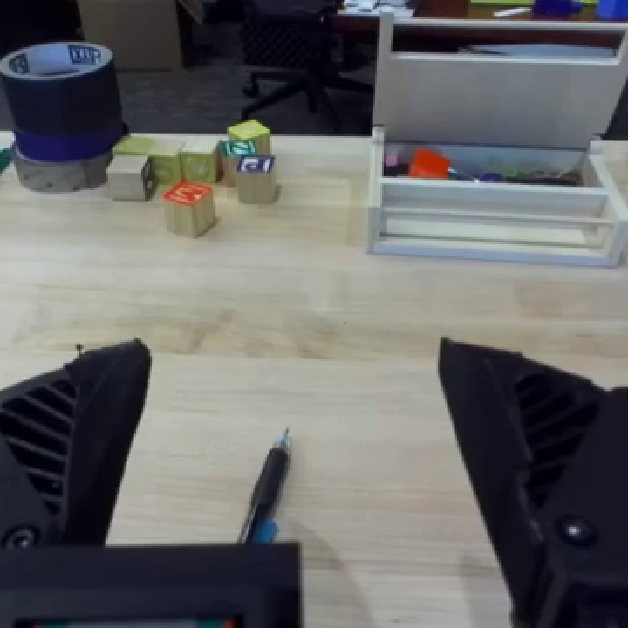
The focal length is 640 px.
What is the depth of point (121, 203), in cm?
54.5
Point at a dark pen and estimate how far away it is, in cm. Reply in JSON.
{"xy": [273, 477], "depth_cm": 32.2}
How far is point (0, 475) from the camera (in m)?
0.12
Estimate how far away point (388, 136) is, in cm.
53.0
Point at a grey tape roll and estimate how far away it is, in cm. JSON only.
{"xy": [82, 102], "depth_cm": 52.2}
